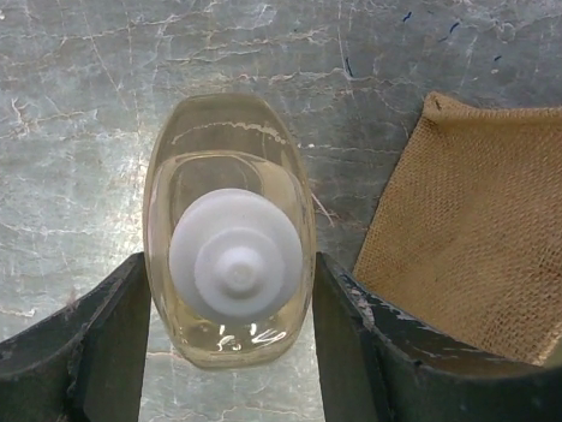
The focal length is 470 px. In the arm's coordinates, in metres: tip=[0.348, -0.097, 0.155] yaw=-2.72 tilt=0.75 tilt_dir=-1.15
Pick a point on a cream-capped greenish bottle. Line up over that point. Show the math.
Cream-capped greenish bottle: pixel (229, 247)
Going straight down, the gripper lands at: (231, 264)
Offset right in the image ≈ 0.000 m
Offset up in the image ≈ 0.015 m
Image right, in the arm's axes = (cos(yaw), sin(yaw)) = (cos(-2.72), sin(-2.72)) = (-0.912, -0.409)
Image up, in the arm's axes = (-sin(yaw), cos(yaw)) = (0.409, -0.912)
Move = offset right · image right + offset up · image up = 0.000 · (-0.912, -0.409) + 0.015 · (0.409, -0.912) = (0.006, -0.014) m
New position = tip + move = (0.348, -0.097) + (0.006, -0.014) = (0.354, -0.111) m
Length of the move = √(0.006² + (-0.014)²) = 0.015 m
Lined up already (within 0.02 m)? 0.015 < 0.02, so yes
